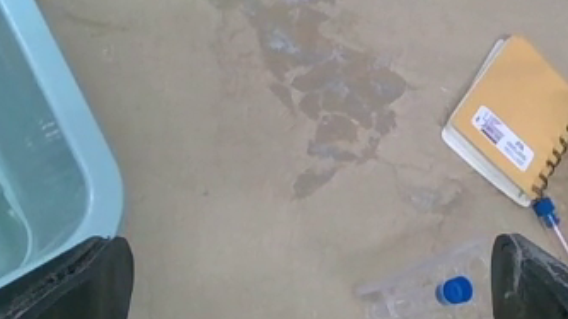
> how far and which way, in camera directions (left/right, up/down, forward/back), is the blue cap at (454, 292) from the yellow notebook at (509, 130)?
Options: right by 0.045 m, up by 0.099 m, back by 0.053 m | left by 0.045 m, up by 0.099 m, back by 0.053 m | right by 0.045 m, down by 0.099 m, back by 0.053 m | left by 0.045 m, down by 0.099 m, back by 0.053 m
left by 0.045 m, down by 0.099 m, back by 0.053 m
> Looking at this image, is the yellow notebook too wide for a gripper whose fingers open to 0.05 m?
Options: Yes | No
Yes
